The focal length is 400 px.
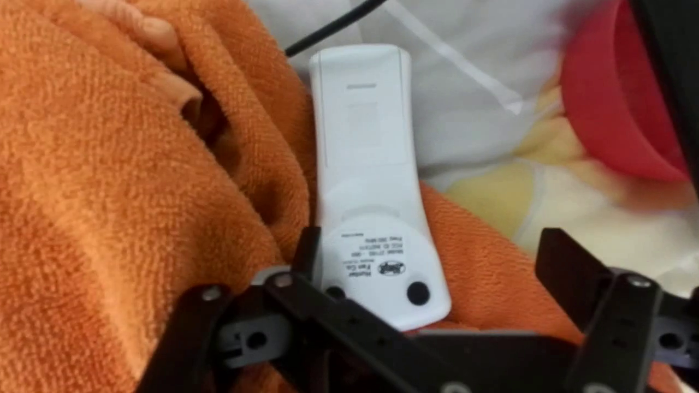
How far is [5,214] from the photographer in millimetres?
113

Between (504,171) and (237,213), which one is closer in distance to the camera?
(237,213)

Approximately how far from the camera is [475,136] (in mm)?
203

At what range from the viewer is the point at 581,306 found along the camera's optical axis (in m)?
0.13

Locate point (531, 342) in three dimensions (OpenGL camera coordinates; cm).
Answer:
(4.1, -3.4, -9.3)

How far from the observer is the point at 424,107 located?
0.20 m

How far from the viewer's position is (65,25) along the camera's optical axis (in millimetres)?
142

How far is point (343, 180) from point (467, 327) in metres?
0.08

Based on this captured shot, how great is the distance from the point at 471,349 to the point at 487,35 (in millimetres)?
169

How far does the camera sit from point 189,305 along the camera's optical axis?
4.01 inches

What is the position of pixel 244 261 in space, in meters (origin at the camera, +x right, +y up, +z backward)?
(-0.037, -0.022, -0.138)

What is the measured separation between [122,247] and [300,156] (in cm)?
8.5

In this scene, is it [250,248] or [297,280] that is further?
[250,248]

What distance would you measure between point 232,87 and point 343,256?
7.8 centimetres

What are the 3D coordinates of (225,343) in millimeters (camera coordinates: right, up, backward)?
(-33, -38, -105)

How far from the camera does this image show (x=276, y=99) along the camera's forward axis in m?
0.17

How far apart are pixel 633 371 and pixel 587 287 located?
0.06 metres

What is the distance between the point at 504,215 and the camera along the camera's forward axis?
193mm

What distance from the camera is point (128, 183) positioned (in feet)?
0.40

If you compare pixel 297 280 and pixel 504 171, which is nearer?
pixel 297 280

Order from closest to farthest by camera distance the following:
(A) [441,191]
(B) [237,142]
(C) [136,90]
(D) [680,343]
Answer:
(D) [680,343], (C) [136,90], (B) [237,142], (A) [441,191]

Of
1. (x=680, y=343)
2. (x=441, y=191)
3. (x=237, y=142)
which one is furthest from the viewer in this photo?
(x=441, y=191)
